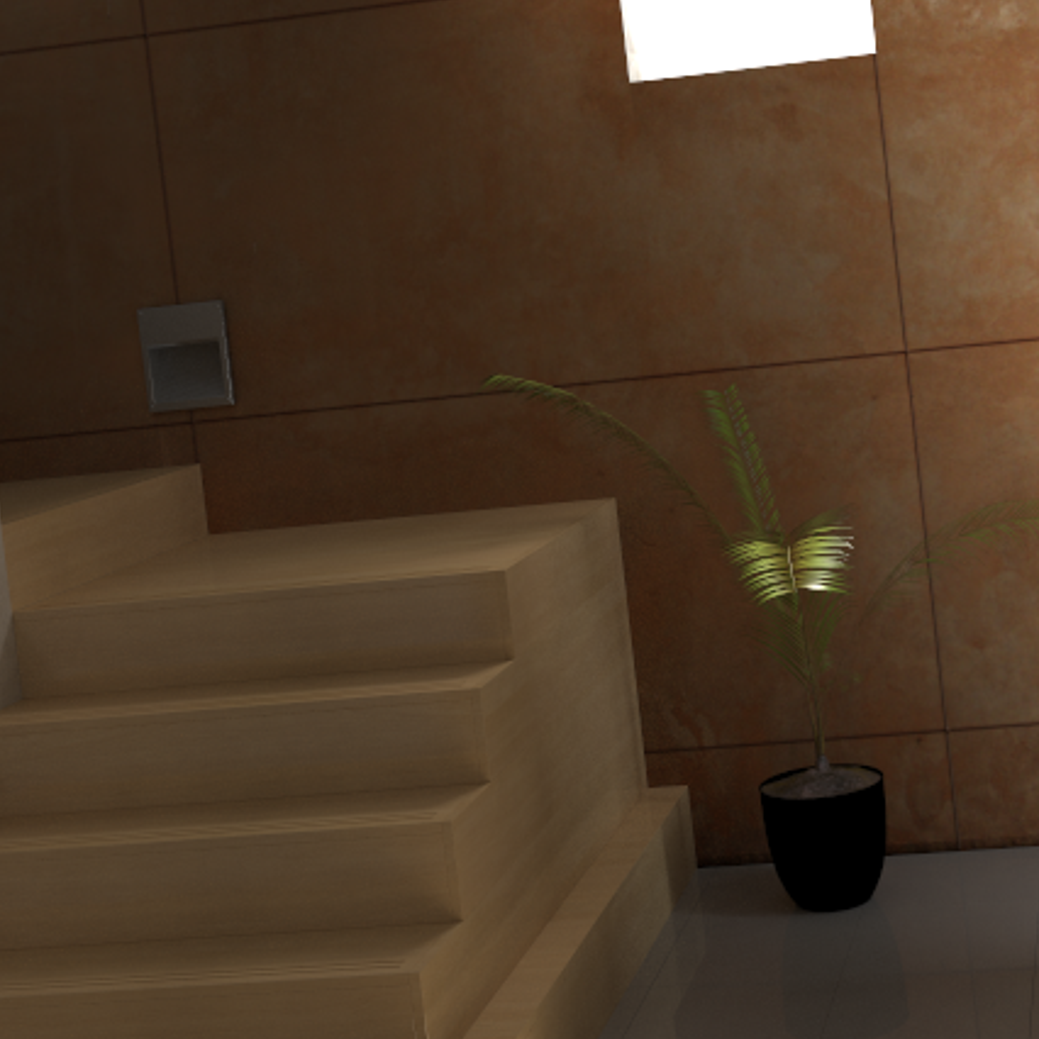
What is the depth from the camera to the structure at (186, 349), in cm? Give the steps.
Edge pixels: (180, 304), (191, 409)
Actual size across the view ≈ 26.4 cm
Apparent size = √((191 − 180)² + (409 − 304)²) = 106 px
Focal length ≈ 2160 px
Depth = focal length × actual size ÷ apparent size = 2160 × 26.4 ÷ 106 = 538.0 cm
